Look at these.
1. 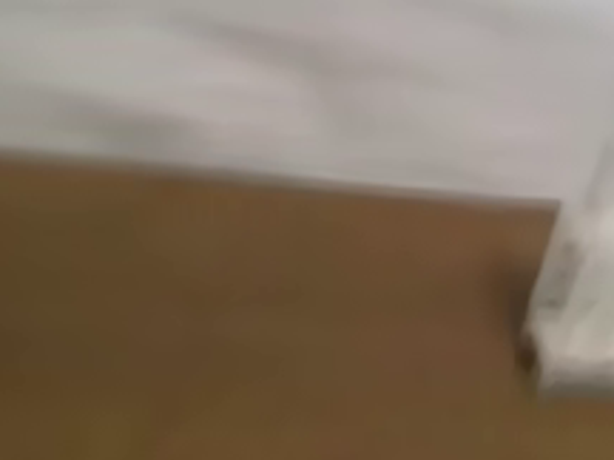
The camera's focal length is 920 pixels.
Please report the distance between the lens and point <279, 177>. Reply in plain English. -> In camera coordinates, point <279, 177> has a depth of 64.0 centimeters.
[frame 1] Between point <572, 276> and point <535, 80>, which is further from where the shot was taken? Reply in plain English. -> Depth comparison of point <535, 80> and point <572, 276>: the farther is point <535, 80>.
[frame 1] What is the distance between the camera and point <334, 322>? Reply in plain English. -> From where the picture was taken, point <334, 322> is about 53.2 centimeters away.
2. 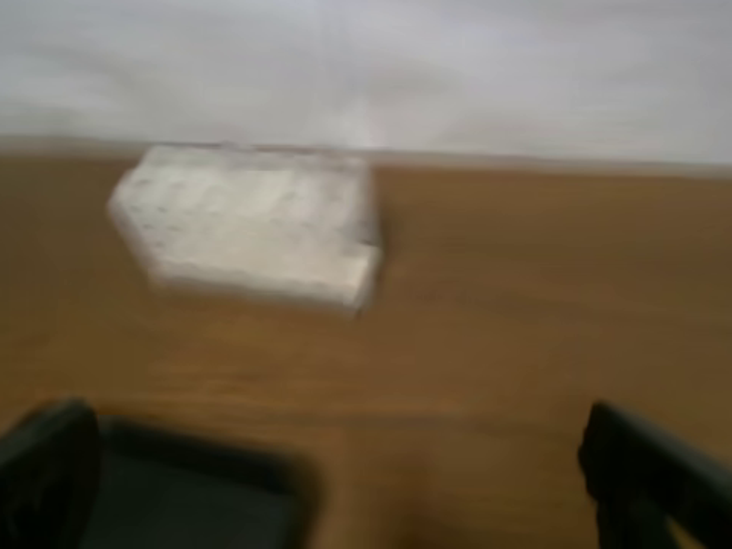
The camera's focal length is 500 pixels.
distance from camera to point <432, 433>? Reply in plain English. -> As far as I can tell, point <432, 433> is 30.6 centimeters from the camera.
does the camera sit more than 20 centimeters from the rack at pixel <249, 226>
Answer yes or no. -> yes
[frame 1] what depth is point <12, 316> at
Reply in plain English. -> Point <12, 316> is at a depth of 50.4 centimeters.
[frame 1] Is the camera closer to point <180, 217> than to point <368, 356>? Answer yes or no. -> no
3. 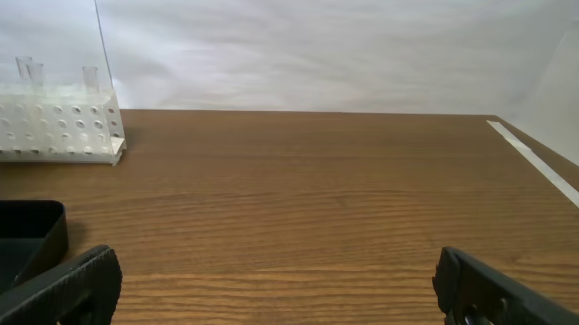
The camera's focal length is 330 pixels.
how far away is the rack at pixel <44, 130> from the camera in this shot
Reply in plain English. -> The distance from the camera to the rack at pixel <44, 130> is 40.6 centimeters.
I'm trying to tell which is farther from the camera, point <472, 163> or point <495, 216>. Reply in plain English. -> Between point <472, 163> and point <495, 216>, the greater distance from the camera belongs to point <472, 163>.
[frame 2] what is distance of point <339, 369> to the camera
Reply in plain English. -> The camera sees point <339, 369> at a depth of 34.3 centimeters.
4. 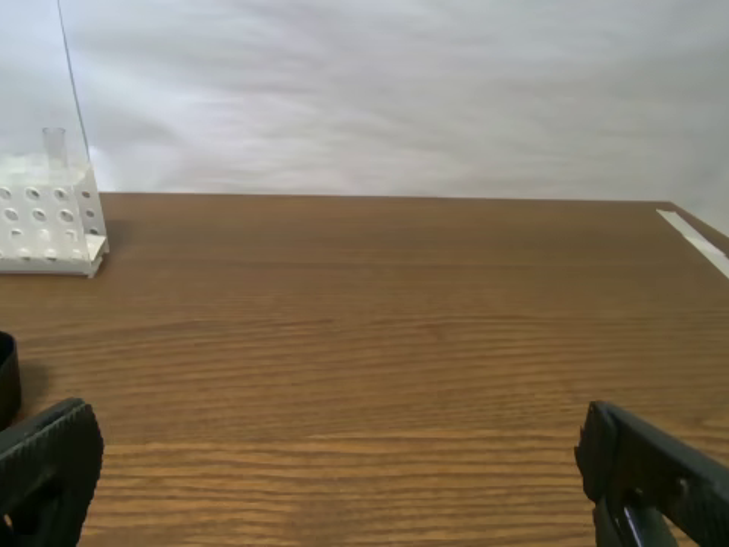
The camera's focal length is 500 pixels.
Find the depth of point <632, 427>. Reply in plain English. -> From the lens, point <632, 427> is about 8.6 centimeters away.
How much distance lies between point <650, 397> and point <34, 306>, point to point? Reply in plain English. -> The direct distance between point <650, 397> and point <34, 306> works out to 48.4 centimeters.
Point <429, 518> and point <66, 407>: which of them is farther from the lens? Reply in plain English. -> Of point <429, 518> and point <66, 407>, the camera is farther from point <429, 518>.
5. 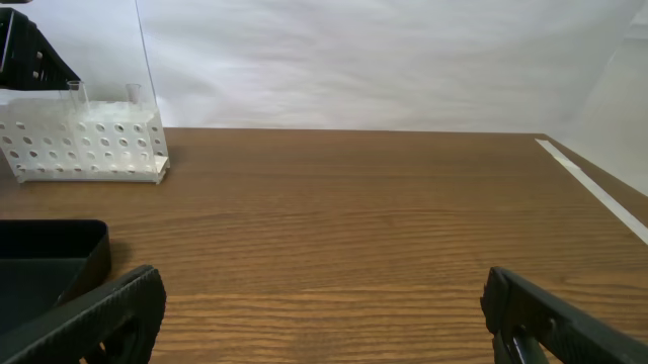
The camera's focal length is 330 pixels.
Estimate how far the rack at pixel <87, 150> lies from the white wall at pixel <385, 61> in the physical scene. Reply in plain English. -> From the white wall at pixel <385, 61> to the rack at pixel <87, 150> it is 47.3 centimeters.
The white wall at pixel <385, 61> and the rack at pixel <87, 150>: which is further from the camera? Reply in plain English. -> In this photo, of the white wall at pixel <385, 61> and the rack at pixel <87, 150>, the more distant one is the white wall.
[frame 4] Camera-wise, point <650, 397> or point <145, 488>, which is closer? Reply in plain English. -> Out of point <650, 397> and point <145, 488>, closest to the camera is point <145, 488>.
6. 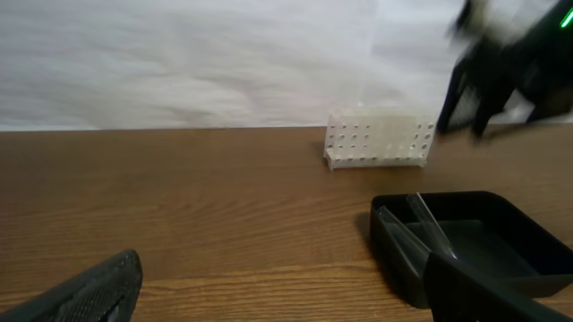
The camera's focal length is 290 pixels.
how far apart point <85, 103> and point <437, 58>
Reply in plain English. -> The distance of point <85, 103> from point <437, 58> is about 73.2 centimeters.
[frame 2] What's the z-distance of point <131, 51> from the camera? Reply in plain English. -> Point <131, 51> lies at roughly 47.1 centimeters from the camera.
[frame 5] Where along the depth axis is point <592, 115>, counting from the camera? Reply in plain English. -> The camera sees point <592, 115> at a depth of 64.9 centimeters.
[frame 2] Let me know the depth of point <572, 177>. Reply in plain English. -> Relative to the camera, point <572, 177> sits at a depth of 45.2 centimeters.
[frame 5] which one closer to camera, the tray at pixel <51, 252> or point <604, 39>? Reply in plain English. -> Between the tray at pixel <51, 252> and point <604, 39>, the one closer to the camera is the tray at pixel <51, 252>.
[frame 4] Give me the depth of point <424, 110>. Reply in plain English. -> In camera coordinates, point <424, 110> has a depth of 59.8 centimeters.
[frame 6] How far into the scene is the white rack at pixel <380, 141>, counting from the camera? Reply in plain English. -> The camera sees the white rack at pixel <380, 141> at a depth of 48.9 centimeters.
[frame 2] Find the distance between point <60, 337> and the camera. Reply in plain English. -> The distance from the camera to point <60, 337> is 38.7 centimeters.
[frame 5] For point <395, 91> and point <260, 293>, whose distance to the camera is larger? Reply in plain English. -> Checking point <395, 91> against point <260, 293>, the farther from the camera turns out to be point <395, 91>.
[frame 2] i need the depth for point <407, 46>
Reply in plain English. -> From where the picture was taken, point <407, 46> is about 41.5 centimeters away.
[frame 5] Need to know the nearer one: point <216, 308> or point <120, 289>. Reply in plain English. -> For point <216, 308> versus point <120, 289>, closer to the camera is point <120, 289>.
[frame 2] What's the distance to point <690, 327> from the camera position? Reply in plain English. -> The distance from the camera to point <690, 327> is 34.0 centimeters.
